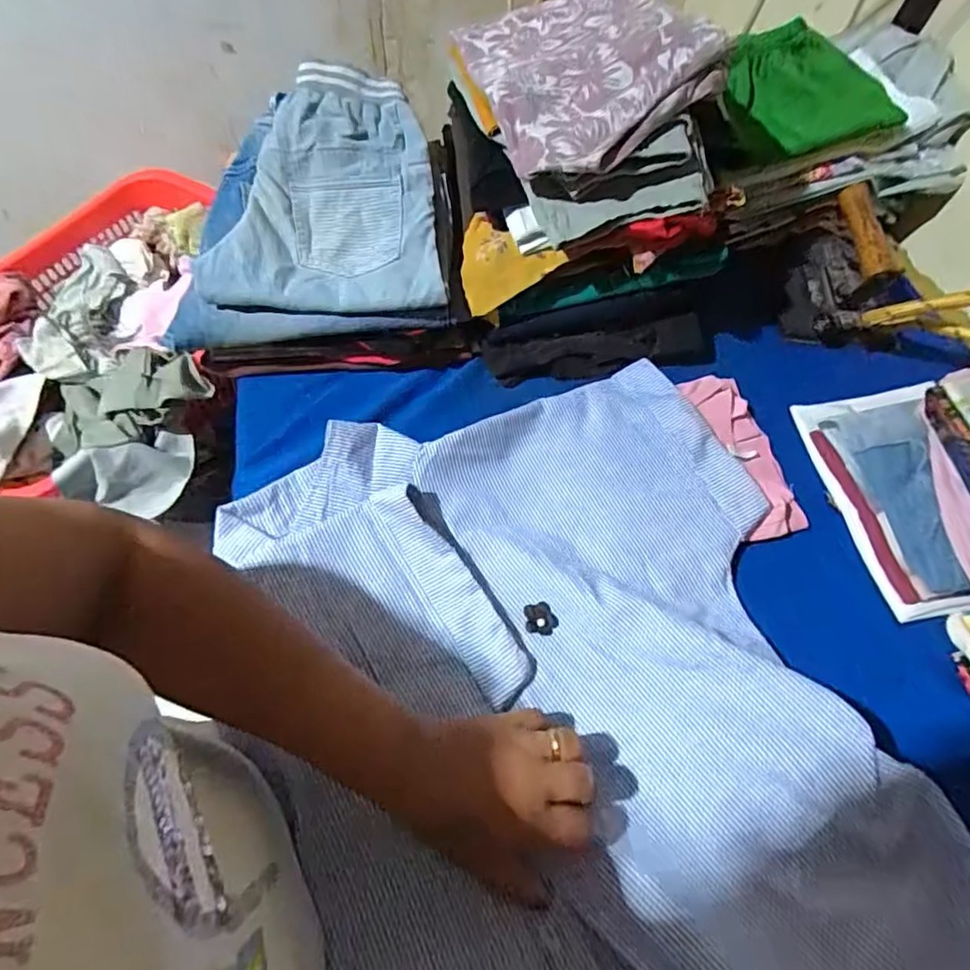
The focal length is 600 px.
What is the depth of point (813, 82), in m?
0.628
